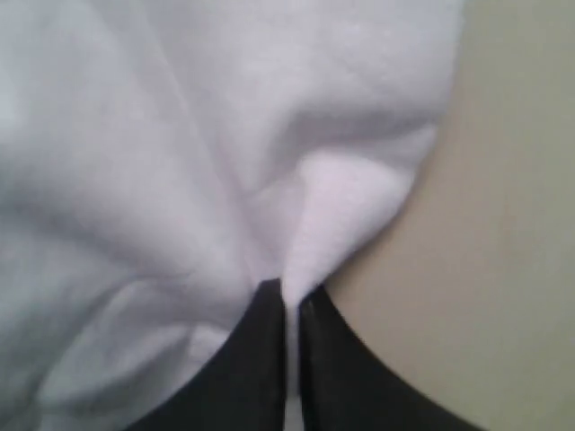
How far is the spot at pixel 160,357 from where the picture was taken? I need it in centimeters. 12.6 cm
How far is the spot at pixel 406,203 to the spot at pixel 160,357? I need it in centimeters. 8.1 cm
What distance separates the spot at pixel 406,203 from the camera? I need it in centimeters. 10.7 cm
how far apart the spot at pixel 571,248 and the spot at pixel 198,290
I need it in centimeters. 9.4 cm
Tell me how far into the scene the spot at pixel 481,218 sits, measured from the camera. I need it in centimeters. 10.6 cm
What depth would a depth sensor at the camera report for the spot at pixel 526,224? I need it in centimeters. 10.5 cm
